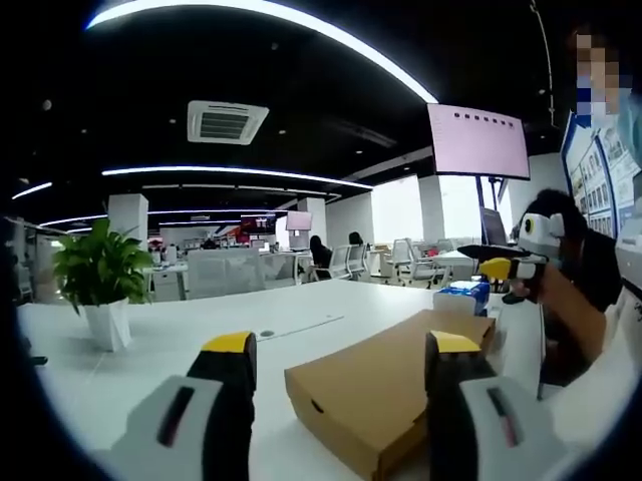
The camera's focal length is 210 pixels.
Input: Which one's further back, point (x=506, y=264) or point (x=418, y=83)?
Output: Point (x=418, y=83).
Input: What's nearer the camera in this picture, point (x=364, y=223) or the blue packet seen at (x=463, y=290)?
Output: The blue packet seen at (x=463, y=290).
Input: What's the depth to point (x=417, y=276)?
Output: 281.7 centimeters.
